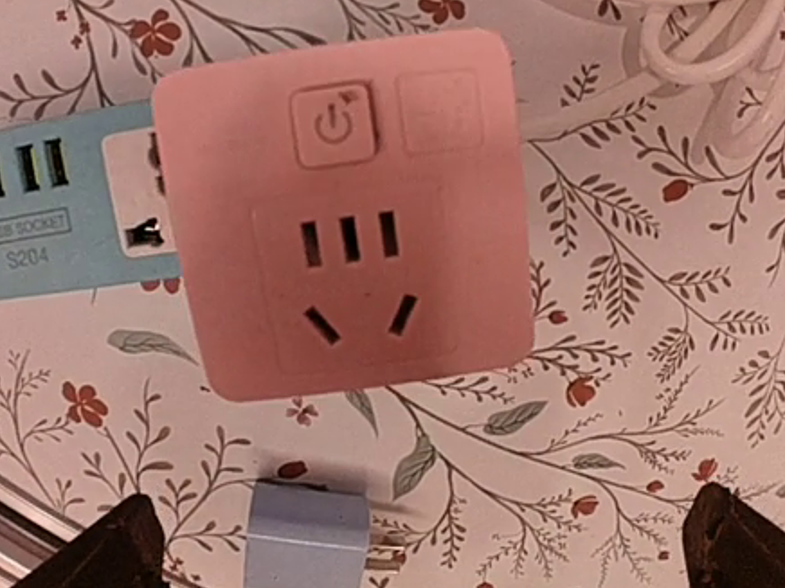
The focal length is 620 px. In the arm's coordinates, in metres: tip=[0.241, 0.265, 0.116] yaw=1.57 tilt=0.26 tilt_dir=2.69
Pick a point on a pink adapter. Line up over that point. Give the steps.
Pink adapter: pixel (348, 193)
Going straight down, the gripper lands at: (382, 316)
Gap right in the picture: about -0.009 m
Gap up in the picture: about 0.054 m
Picture right, in the arm's axes = (cos(yaw), sin(yaw)) = (cos(1.57), sin(1.57)) = (0.001, 1.000)
Picture up, in the arm's axes = (-sin(yaw), cos(yaw)) = (-1.000, 0.001)
Move = gap right * picture right + gap up * picture up = -0.009 * (0.001, 1.000) + 0.054 * (-1.000, 0.001) = (-0.054, -0.009) m
New position = tip + move = (0.241, 0.265) + (-0.054, -0.009) = (0.187, 0.256) m
Length of the move = sqrt((-0.054)^2 + (-0.009)^2) = 0.055 m
Lined up already (within 0.02 m)? 0.055 >= 0.02, so no
